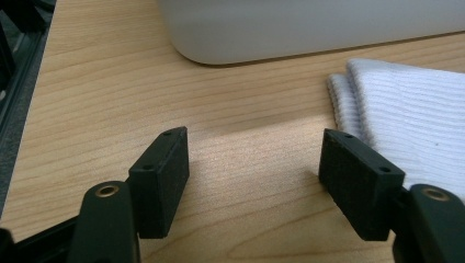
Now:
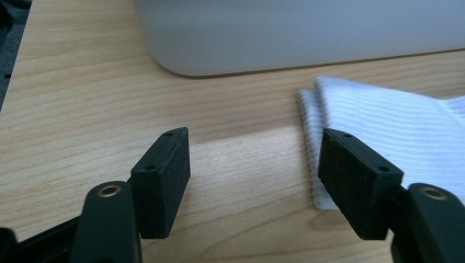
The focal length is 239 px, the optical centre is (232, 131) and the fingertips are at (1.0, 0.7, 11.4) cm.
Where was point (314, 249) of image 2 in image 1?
[352, 250]
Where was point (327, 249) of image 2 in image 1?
[367, 250]
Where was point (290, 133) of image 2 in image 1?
[321, 122]
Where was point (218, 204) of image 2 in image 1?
[246, 199]
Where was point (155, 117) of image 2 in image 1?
[177, 109]
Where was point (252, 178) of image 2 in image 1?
[281, 171]
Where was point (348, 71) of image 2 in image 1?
[385, 54]
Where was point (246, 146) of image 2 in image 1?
[273, 137]
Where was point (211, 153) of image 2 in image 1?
[236, 145]
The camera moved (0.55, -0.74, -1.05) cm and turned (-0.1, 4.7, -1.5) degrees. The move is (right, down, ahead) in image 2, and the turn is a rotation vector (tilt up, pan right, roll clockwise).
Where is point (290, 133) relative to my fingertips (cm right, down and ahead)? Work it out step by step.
Same point in image 1: (321, 122)
Lens distortion: small, but the shift is too small to rely on once the turn is undone
Depth ≈ 18.7 cm
Right of the camera = (x − centre x) × depth ÷ focal length = (290 − 232) × 18.7 ÷ 239 = 4.5 cm
Down from the camera = (y − centre y) × depth ÷ focal length = (133 − 131) × 18.7 ÷ 239 = 0.2 cm
Offset = (right, down, depth) − fingertips = (4.5, 0.2, 18.7) − (1.0, 0.7, 11.4) = (3.5, -0.5, 7.3) cm
Between the fingers? no
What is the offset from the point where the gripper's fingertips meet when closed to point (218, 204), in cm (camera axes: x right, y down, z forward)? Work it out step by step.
Same point in image 1: (246, 199)
Lens distortion: small
With the camera's turn undone = (246, 199) rotated by (0.1, -4.7, 1.5) degrees = (225, 199)
Shift in x = 225 − 218 = 7 px, too small to triangulate
Depth ≈ 15.4 cm
Right of the camera = (x − centre x) × depth ÷ focal length = (218 − 232) × 15.4 ÷ 239 = -0.9 cm
Down from the camera = (y − centre y) × depth ÷ focal length = (204 − 131) × 15.4 ÷ 239 = 4.7 cm
Offset = (right, down, depth) − fingertips = (-0.9, 4.7, 15.4) − (1.0, 0.7, 11.4) = (-1.9, 4.0, 4.0) cm
Between the fingers? no
